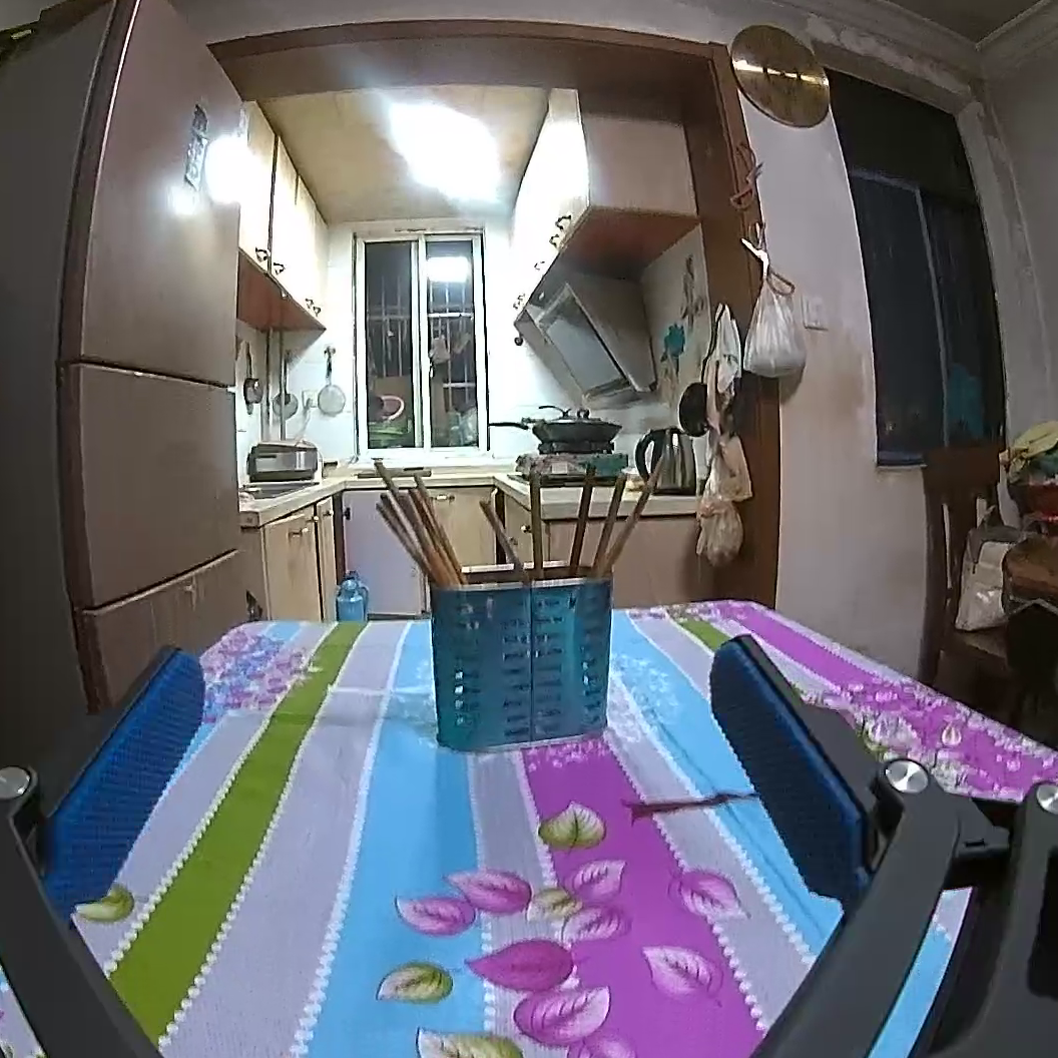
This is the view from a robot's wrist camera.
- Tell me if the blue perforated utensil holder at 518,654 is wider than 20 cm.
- nope
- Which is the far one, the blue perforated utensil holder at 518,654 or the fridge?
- the fridge
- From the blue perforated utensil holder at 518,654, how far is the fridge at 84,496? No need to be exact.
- 62 cm
